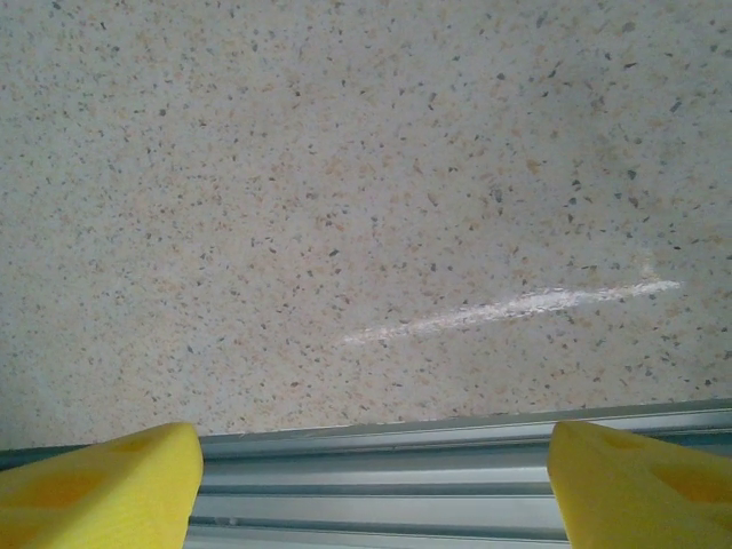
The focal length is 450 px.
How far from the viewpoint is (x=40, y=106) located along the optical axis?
0.813ft

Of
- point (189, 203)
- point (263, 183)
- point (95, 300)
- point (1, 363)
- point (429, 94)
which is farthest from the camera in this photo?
point (1, 363)

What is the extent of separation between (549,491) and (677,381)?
0.09 meters

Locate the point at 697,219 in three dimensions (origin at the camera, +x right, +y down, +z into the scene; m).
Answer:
(0.116, -0.021, 0.156)

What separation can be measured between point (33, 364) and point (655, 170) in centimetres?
42.3

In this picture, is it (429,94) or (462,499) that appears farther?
(462,499)

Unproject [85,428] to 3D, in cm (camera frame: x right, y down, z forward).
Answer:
(-22.5, 11.9, 35.3)

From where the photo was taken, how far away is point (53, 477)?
70 mm

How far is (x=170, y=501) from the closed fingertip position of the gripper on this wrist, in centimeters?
4.0

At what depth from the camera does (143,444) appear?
79 mm

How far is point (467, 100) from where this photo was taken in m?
0.17

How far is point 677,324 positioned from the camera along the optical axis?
0.559 ft

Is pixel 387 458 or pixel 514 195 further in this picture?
pixel 387 458

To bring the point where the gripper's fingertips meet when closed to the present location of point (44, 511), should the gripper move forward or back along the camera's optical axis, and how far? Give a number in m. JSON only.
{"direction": "back", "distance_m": 0.034}

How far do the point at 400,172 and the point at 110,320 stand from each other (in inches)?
8.80

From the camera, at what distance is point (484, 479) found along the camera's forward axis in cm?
23.0

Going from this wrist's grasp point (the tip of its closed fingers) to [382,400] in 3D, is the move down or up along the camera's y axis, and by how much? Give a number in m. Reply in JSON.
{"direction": "down", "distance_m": 0.029}

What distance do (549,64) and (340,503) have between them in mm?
260

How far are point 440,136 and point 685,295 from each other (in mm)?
110

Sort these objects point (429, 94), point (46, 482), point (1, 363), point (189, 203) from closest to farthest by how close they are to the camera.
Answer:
point (46, 482) < point (429, 94) < point (189, 203) < point (1, 363)

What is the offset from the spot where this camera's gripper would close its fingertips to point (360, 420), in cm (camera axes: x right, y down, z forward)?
(-0.5, 4.3, 15.3)

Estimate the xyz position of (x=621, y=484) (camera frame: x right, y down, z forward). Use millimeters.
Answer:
(39, 32, 68)

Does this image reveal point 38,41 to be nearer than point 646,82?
No

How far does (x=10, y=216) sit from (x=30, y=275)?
0.04 m

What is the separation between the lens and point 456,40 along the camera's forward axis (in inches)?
6.42

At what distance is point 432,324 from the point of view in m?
0.21

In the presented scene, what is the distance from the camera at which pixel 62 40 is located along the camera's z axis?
226 mm
